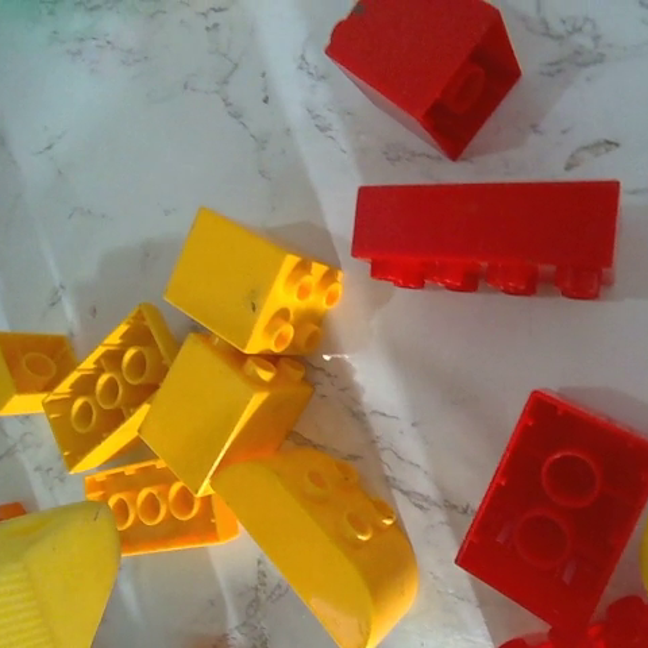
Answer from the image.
If you scanned the image starting at its left edge, which would you reach last, the curved yellow brick near (323,540) or the long red brick near (485,223)? the long red brick
Gust hitting the long red brick near (485,223) on its centre-facing side: would it move right or left in the photo? right
Looking from the camera, where would a wedge on the curved yellow brick near (323,540) stop it from drifting sideways into the square red brick near (563,502), right or left? right
Which side of the square red brick near (563,502) is its near side to the gripper, left or right, as the camera sees it? left
